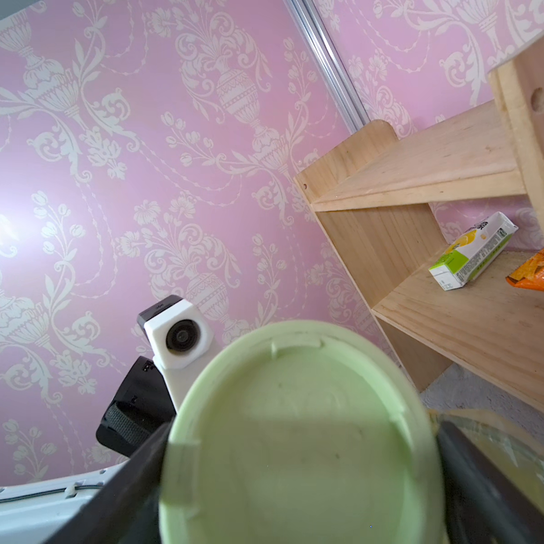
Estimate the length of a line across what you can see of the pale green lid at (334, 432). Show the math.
Physical size ≈ 7.0 cm
Edges: (170, 432), (431, 432)
Size in the image = 431 - 170 = 261 px
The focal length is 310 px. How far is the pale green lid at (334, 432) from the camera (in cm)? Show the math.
Distance from the camera = focal length * physical size / size in the image = 310 * 7.0 / 261 = 8.3 cm
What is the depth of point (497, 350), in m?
0.35
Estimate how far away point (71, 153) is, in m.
0.55
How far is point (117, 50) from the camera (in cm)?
55.3
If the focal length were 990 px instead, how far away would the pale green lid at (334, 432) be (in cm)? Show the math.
Distance from the camera = focal length * physical size / size in the image = 990 * 7.0 / 261 = 26.6 cm
